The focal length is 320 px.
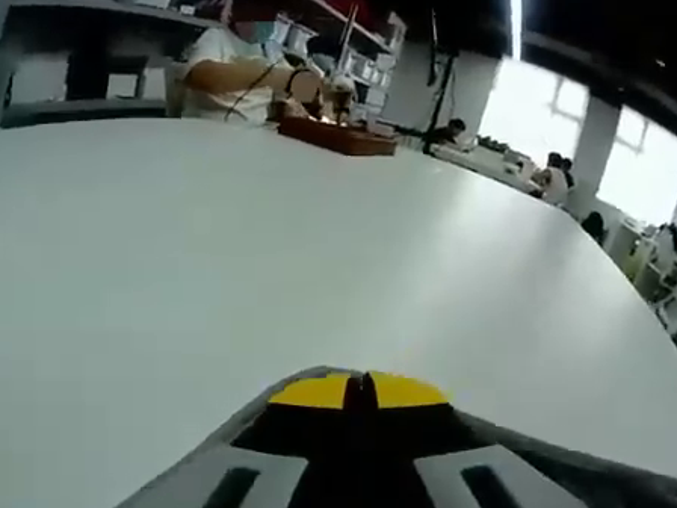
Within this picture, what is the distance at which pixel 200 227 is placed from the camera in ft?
0.83

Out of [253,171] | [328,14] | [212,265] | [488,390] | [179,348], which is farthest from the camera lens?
[328,14]

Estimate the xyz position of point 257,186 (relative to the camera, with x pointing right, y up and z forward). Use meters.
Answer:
(-0.102, 0.083, 0.387)

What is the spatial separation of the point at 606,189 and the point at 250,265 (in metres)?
6.09

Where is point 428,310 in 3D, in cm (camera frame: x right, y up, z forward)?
(6.5, -4.2, 22.5)

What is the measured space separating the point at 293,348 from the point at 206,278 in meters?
0.08

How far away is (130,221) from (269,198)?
0.542ft

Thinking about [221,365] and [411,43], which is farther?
[411,43]

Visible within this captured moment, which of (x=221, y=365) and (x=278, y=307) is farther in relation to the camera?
(x=278, y=307)

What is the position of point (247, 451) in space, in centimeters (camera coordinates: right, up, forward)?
(-2.4, -5.0, 6.8)

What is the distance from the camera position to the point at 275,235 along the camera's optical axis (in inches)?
10.89

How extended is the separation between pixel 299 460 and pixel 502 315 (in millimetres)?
230

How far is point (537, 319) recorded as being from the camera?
248mm

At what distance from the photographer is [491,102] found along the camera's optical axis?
4652 mm

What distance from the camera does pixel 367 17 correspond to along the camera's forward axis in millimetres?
3456

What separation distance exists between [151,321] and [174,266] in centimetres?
5.7

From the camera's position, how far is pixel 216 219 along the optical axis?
273mm

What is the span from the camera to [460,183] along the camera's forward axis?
0.90 meters

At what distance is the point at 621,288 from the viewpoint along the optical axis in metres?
0.41

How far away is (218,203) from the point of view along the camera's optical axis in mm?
308

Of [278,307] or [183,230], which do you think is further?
[183,230]

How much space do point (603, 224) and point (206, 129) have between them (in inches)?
227.22

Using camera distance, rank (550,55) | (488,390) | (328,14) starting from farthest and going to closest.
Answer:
1. (550,55)
2. (328,14)
3. (488,390)
